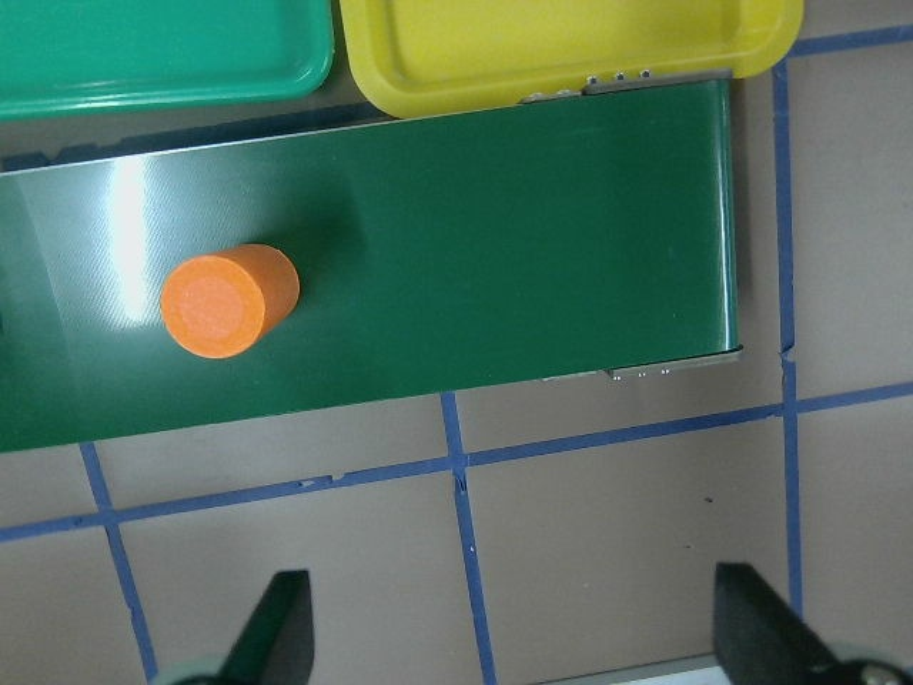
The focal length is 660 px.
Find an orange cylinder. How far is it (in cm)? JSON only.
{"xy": [226, 298], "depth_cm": 28.5}
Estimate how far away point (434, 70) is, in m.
0.404
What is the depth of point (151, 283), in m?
0.356
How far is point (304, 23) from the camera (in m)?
0.383
